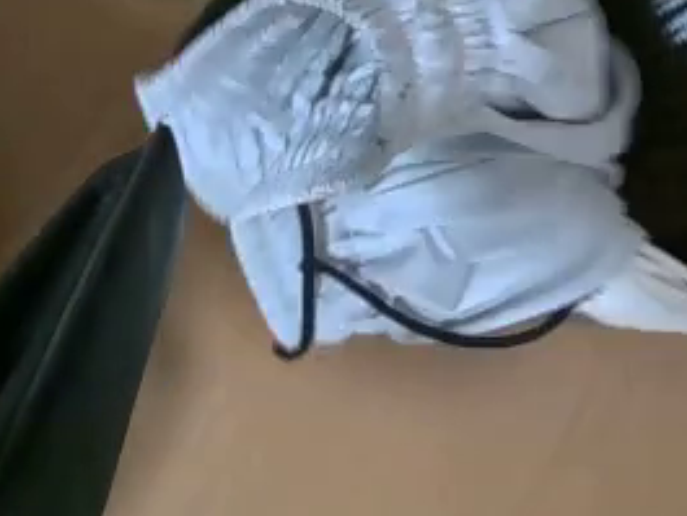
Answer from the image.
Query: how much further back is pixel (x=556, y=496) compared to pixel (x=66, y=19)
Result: ~0.104 meters
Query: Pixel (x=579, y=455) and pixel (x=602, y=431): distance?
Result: ~0.031 meters
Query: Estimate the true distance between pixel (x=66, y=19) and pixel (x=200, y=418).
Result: ~0.331 meters
